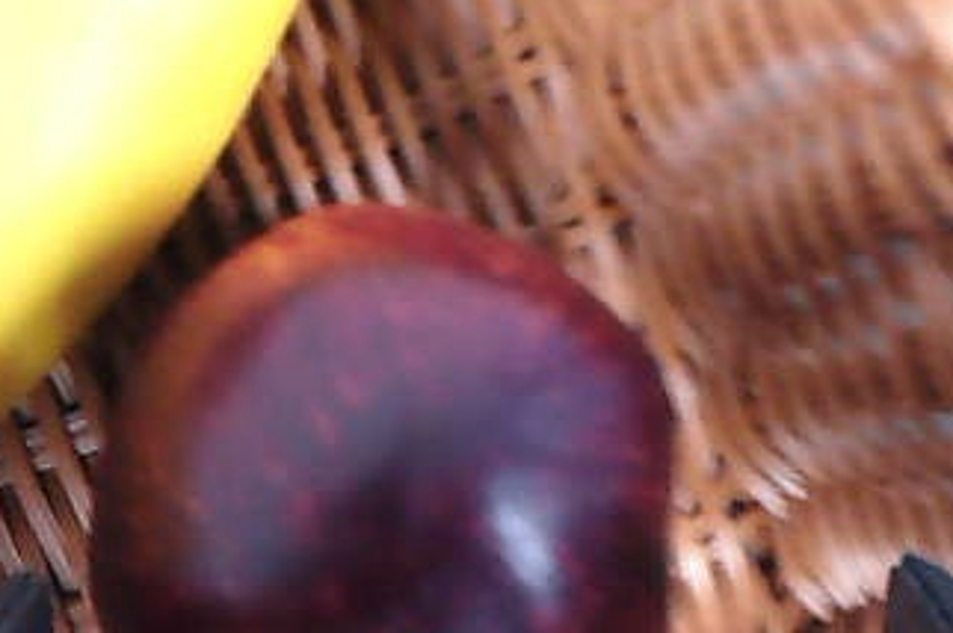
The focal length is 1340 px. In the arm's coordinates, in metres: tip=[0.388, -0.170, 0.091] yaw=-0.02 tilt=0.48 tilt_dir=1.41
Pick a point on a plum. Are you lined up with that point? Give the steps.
Plum: at (389, 504)
Where the gripper would land: (486, 602)
Gap right in the picture ≈ -0.008 m
Gap up in the picture ≈ 0.009 m
Picture right, in the arm's axes = (cos(yaw), sin(yaw)) = (cos(-0.02), sin(-0.02)) = (1.000, -0.020)
Picture up, in the arm's axes = (-sin(yaw), cos(yaw)) = (0.020, 1.000)
Move = gap right × picture right + gap up × picture up = -0.008 × (1.000, -0.020) + 0.009 × (0.020, 1.000) = (-0.008, 0.009) m
Target = tip + move = (0.388, -0.170) + (-0.008, 0.009) = (0.380, -0.161) m
Distance to move = √((-0.008)² + 0.009²) = 0.012 m
Lined up (within 0.02 m)? 0.012 < 0.02, so yes
